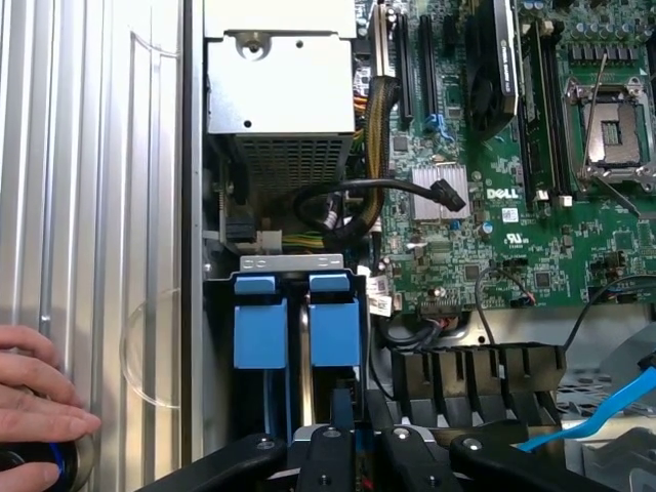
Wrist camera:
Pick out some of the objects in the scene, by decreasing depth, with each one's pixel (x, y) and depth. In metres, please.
1. green motherboard: [566, 240]; 0.332 m
2. blue cable: [431, 123]; 0.326 m
3. clear plastic disc: [150, 357]; 0.323 m
4. silver heatsink: [455, 175]; 0.323 m
5. black power cable: [382, 328]; 0.314 m
6. black cooling fan: [493, 91]; 0.280 m
7. black power cable: [441, 192]; 0.257 m
8. blue cable: [645, 383]; 0.188 m

